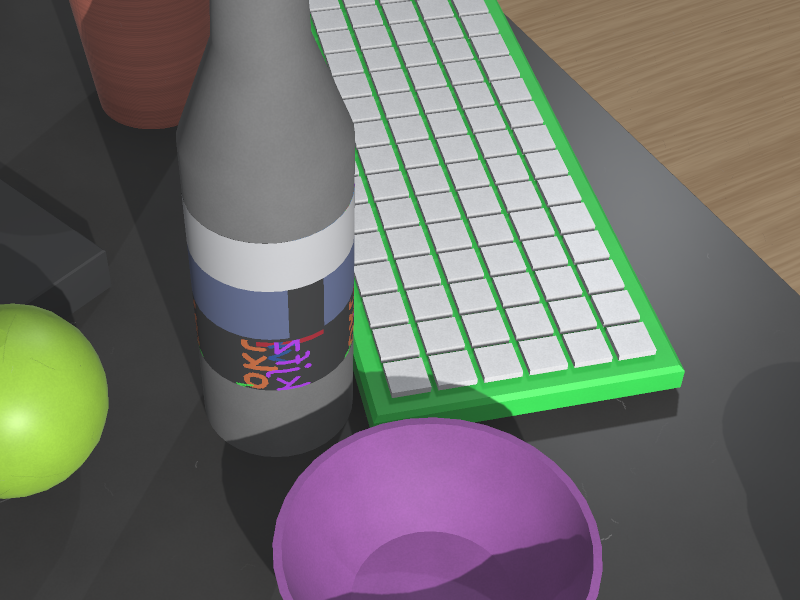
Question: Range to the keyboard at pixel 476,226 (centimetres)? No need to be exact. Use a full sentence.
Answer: From where the picture was taken, the keyboard at pixel 476,226 is about 62 cm away.

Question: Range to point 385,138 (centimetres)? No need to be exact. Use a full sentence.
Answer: From where the picture was taken, point 385,138 is about 66 cm away.

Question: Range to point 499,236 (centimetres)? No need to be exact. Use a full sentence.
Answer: From where the picture was taken, point 499,236 is about 62 cm away.

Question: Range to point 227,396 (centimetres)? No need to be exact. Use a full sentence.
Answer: From where the picture was taken, point 227,396 is about 53 cm away.

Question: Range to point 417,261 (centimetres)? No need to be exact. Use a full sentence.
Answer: From where the picture was taken, point 417,261 is about 60 cm away.

